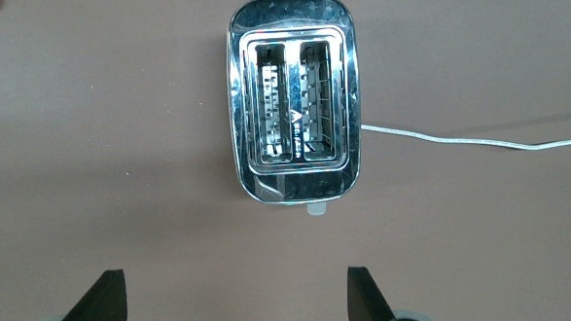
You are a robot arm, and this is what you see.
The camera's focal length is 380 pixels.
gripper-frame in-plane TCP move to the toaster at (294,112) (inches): right: 2 / up: 2
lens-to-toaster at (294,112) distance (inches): 18
